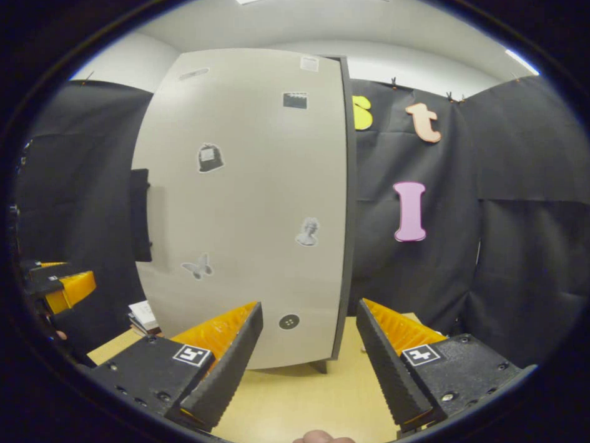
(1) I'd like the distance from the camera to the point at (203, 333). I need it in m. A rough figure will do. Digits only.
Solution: 0.09
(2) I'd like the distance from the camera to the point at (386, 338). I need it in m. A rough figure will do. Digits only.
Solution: 0.09
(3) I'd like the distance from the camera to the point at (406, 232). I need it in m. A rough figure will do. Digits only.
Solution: 0.78
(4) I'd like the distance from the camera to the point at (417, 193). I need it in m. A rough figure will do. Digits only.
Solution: 0.77
